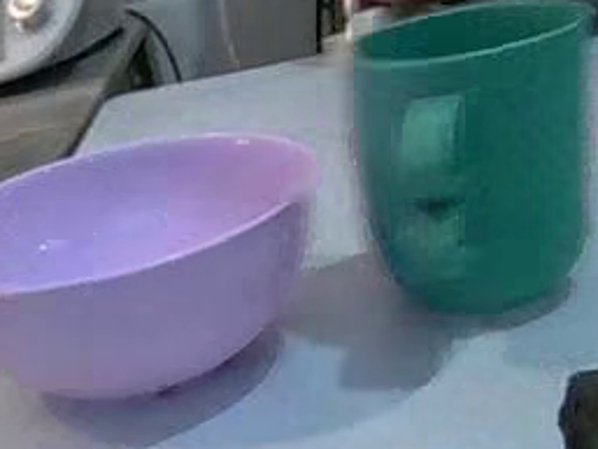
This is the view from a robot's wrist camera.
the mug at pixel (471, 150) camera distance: 29.9 centimetres
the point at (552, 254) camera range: 32.3 centimetres
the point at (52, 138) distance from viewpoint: 68.3 centimetres
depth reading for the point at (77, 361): 28.8 centimetres
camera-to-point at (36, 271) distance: 35.8 centimetres
